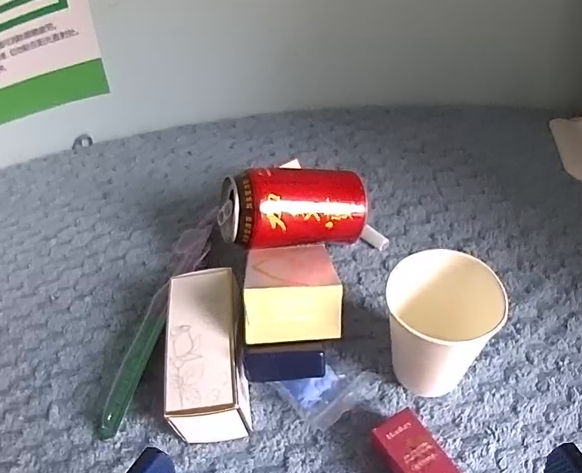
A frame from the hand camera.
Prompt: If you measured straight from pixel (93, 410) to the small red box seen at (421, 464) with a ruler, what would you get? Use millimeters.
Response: 256 millimetres

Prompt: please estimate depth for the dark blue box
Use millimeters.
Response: 295 millimetres

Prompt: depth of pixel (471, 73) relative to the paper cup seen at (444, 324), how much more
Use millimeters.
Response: 278 millimetres

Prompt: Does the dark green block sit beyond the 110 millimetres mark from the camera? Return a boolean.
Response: No dark green block visible

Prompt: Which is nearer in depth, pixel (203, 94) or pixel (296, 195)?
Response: Pixel (296, 195)

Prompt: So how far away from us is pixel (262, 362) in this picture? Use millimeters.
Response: 294 millimetres

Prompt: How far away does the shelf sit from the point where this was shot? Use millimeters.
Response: Shelf not found

